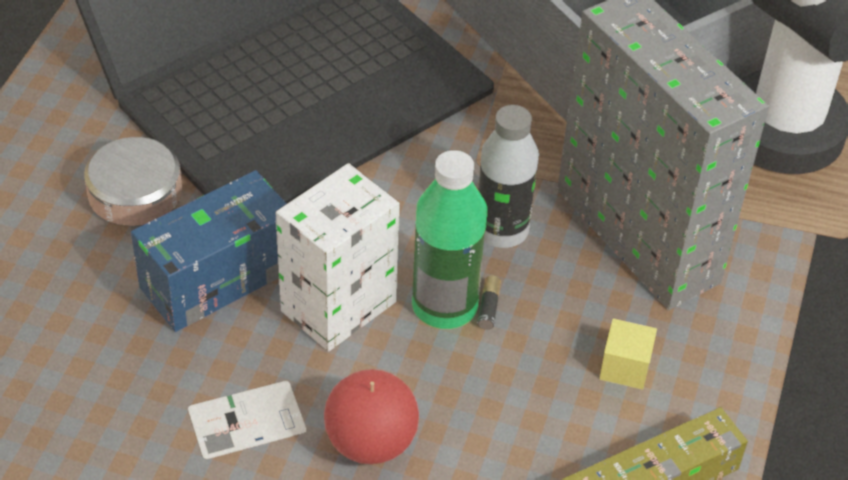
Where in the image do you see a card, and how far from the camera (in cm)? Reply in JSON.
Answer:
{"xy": [246, 419], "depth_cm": 134.0}

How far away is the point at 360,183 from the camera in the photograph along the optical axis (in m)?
1.343

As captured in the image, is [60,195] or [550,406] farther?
[60,195]

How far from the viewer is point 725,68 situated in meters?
1.314

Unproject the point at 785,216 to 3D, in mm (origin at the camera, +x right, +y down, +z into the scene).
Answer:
(333, -22, 1509)

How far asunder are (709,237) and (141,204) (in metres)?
0.496

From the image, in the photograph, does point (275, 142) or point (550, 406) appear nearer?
point (550, 406)

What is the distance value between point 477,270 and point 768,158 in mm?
335

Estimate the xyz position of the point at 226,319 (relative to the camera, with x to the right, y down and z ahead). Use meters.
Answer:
(-0.170, 0.068, 1.409)

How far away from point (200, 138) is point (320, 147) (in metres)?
0.112

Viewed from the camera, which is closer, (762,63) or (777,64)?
(777,64)

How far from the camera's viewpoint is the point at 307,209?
1322 millimetres

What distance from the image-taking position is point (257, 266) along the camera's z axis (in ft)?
4.622

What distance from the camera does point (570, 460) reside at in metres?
1.326

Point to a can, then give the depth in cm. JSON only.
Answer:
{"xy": [133, 181], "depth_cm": 146.3}

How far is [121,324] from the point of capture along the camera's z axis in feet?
4.598

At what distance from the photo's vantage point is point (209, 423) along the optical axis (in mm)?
1337

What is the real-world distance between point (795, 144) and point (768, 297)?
0.537 feet

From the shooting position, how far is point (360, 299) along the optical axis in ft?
4.519
